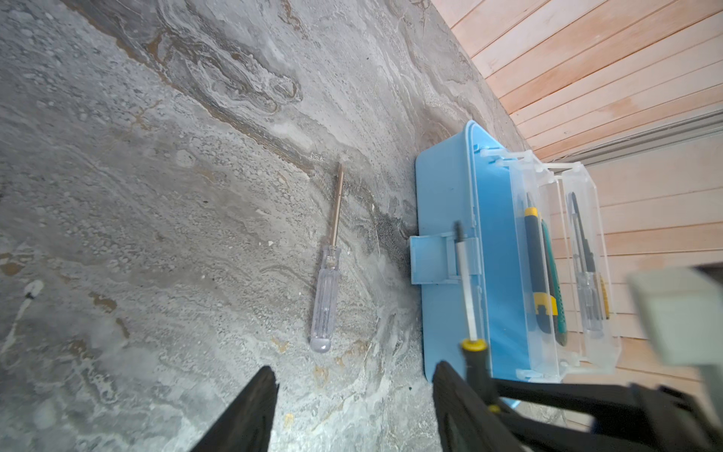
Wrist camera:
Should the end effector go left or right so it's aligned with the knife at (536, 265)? right
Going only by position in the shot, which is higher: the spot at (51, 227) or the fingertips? the spot at (51, 227)
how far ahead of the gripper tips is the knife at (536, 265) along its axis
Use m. 0.19
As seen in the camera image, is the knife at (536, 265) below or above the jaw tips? above
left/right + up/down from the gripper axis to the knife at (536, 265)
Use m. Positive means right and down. 0.22, 0.08
